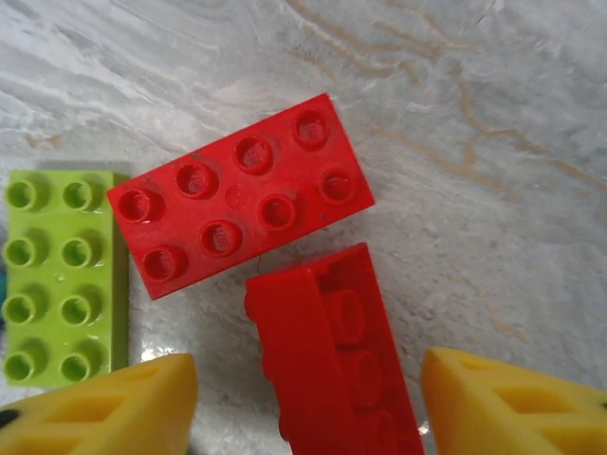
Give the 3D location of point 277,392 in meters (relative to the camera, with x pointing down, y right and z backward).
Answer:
(0.039, -0.006, -0.087)

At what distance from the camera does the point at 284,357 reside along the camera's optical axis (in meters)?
0.084

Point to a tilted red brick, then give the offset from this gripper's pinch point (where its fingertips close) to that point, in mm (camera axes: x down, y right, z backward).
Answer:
(332,351), offset (-10, 5, 16)

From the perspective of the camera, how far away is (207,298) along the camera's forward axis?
4.50 inches

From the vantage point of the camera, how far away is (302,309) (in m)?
0.079

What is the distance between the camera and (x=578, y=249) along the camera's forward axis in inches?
4.35

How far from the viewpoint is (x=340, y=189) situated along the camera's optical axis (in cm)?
9.4

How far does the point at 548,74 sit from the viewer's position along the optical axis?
0.111 meters

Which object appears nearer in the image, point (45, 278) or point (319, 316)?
point (319, 316)

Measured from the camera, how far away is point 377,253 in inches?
4.43

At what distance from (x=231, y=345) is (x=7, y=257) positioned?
0.222 feet

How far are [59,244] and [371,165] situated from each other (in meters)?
0.095

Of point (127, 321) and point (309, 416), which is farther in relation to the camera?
point (127, 321)

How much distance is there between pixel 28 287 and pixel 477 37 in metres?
0.152

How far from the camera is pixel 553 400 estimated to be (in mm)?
67

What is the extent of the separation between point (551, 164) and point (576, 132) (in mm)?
12

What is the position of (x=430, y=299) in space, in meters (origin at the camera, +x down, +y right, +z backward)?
(0.022, 0.038, -0.112)
